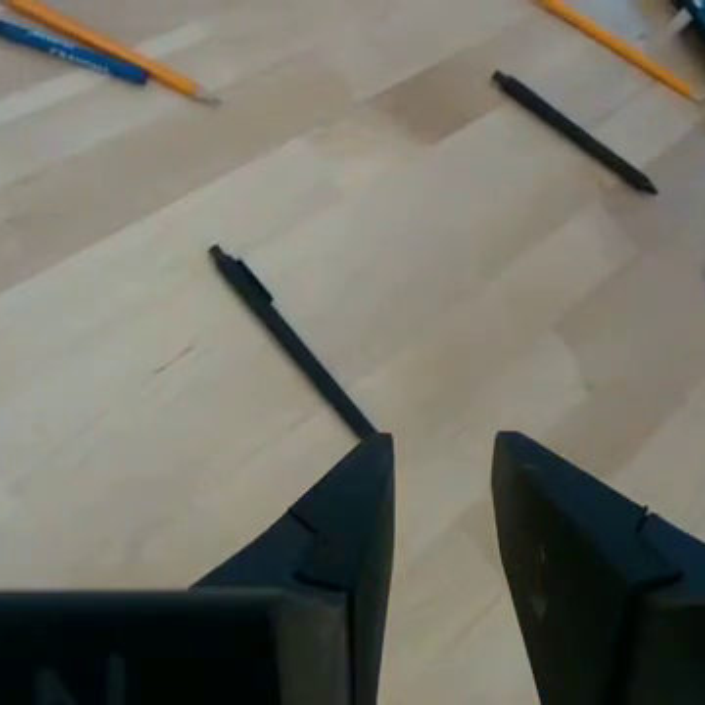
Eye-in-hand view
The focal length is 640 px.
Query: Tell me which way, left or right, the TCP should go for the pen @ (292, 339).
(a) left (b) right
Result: (a)
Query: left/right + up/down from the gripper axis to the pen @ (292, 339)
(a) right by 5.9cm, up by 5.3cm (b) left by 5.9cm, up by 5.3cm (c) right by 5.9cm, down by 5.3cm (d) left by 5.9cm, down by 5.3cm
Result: (d)
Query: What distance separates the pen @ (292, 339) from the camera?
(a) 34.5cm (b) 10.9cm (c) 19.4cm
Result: (a)
